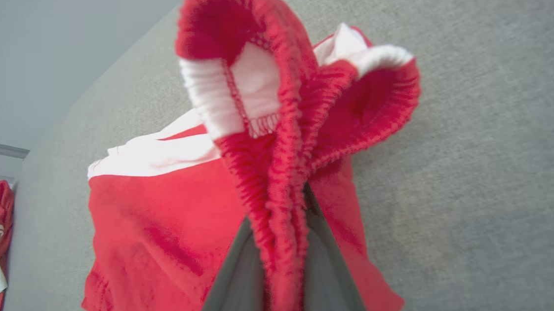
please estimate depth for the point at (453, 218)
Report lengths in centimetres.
About 11.5 cm.
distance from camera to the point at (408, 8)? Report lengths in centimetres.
About 15.1 cm.
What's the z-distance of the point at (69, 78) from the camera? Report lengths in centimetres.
About 67.0 cm.
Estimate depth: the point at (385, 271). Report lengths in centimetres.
About 12.2 cm.
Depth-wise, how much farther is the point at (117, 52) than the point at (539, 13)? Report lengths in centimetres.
About 52.2 cm.
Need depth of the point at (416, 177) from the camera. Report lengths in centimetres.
About 12.6 cm.
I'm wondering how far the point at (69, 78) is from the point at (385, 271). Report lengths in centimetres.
About 89.3 cm.
